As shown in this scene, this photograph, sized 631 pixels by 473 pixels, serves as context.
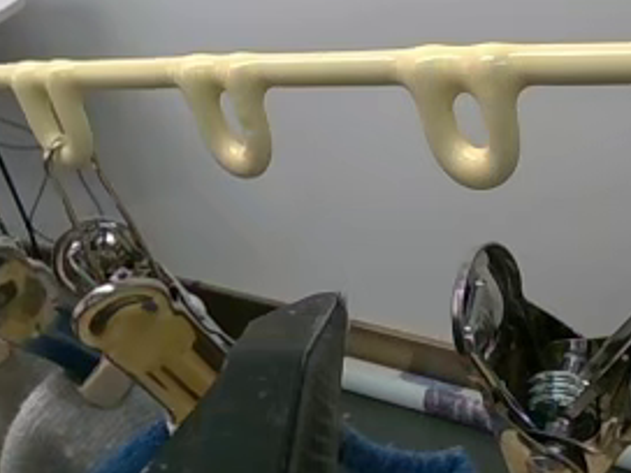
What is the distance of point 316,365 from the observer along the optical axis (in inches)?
3.25

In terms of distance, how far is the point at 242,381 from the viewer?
0.078 meters

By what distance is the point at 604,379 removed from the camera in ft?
0.311

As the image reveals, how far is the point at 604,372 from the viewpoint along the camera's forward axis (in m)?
0.095

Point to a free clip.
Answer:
(567, 399)

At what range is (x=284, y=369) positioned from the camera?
79mm
